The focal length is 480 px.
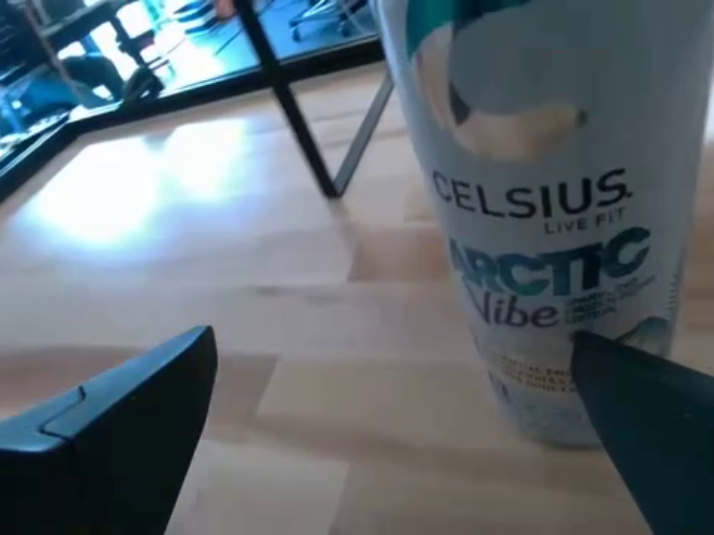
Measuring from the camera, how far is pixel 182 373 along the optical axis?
0.087 m

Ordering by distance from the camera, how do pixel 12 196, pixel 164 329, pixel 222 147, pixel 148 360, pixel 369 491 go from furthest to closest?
pixel 12 196, pixel 222 147, pixel 164 329, pixel 369 491, pixel 148 360

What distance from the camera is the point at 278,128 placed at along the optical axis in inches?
16.46

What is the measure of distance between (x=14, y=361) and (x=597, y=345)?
1.080 ft

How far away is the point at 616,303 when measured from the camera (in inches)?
4.23

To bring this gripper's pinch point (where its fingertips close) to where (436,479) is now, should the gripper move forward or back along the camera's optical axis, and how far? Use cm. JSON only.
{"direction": "forward", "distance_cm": 5.1}

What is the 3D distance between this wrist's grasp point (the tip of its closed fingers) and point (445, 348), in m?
0.093

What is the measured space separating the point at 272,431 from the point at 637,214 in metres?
0.157

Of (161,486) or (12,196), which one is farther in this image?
(12,196)

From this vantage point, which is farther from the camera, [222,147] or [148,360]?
[222,147]

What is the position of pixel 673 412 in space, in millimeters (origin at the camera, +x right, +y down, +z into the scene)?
(52, 24, 79)

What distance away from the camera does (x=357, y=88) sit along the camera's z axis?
421 millimetres

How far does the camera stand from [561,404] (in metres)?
0.138

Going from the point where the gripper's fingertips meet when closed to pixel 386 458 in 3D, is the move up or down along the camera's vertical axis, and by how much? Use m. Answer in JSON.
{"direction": "down", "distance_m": 0.049}

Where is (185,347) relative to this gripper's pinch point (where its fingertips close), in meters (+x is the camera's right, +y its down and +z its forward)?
(-0.043, -0.004, -0.018)

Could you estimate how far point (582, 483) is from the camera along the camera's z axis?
0.475ft

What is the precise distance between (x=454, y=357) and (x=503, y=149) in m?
0.123

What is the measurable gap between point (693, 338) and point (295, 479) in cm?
15.0

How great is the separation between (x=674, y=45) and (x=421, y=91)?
0.128 ft

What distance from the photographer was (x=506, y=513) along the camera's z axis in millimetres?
146

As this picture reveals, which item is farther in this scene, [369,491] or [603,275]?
[369,491]

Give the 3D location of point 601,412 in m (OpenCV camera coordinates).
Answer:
(0.050, 0.029, 0.097)

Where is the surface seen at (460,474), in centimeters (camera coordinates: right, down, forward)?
(3.4, 6.9, 15.9)

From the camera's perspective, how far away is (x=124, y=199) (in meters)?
0.420

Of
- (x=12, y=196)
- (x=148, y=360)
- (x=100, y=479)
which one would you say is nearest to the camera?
(x=100, y=479)

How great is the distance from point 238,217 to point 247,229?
2.0cm

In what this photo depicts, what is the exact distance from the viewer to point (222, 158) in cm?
41.2
